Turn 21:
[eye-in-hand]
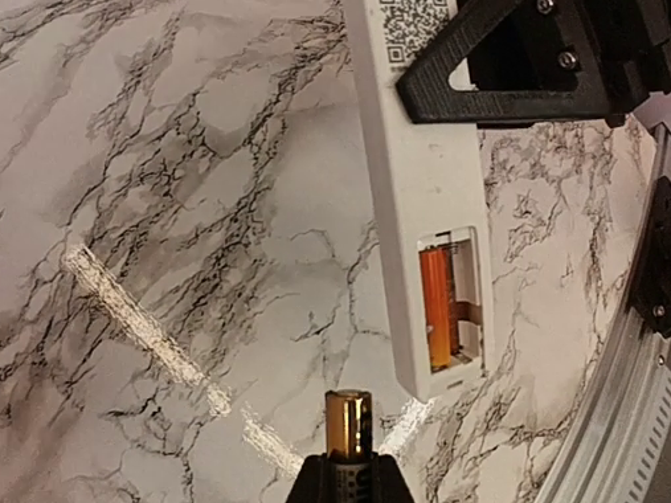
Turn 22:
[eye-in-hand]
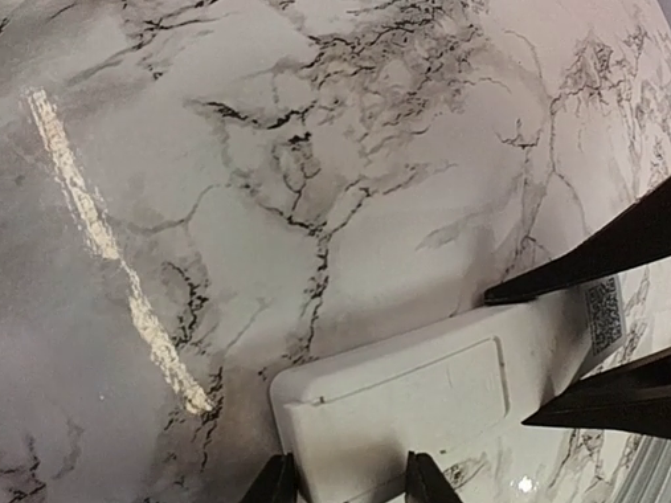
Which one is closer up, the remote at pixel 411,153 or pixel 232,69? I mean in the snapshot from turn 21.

the remote at pixel 411,153

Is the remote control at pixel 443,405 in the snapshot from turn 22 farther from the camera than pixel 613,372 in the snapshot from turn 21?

nope

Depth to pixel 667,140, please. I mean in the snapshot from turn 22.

around 290 millimeters

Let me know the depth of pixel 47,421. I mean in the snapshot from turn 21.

around 191 millimeters

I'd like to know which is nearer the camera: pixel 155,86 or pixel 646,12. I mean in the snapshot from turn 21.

pixel 646,12

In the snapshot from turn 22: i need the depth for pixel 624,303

around 205 millimeters

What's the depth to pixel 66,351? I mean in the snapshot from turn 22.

around 82 millimeters

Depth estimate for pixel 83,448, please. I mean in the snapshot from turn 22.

around 80 millimeters

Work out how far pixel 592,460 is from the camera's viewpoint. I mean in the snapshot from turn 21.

around 282 millimeters

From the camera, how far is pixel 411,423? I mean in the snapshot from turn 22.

around 98 millimeters

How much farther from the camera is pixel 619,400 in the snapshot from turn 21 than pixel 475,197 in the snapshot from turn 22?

159 millimeters

